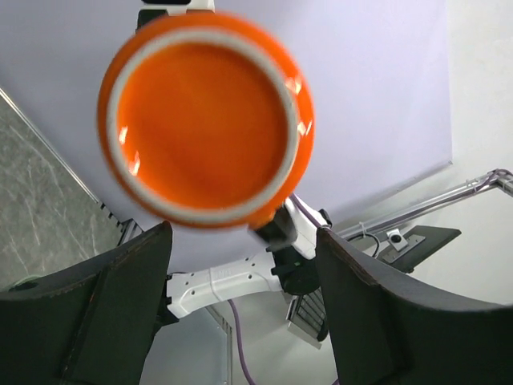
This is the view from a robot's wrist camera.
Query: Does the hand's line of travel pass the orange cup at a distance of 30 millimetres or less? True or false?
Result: false
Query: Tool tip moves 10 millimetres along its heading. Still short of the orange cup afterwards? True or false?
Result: true
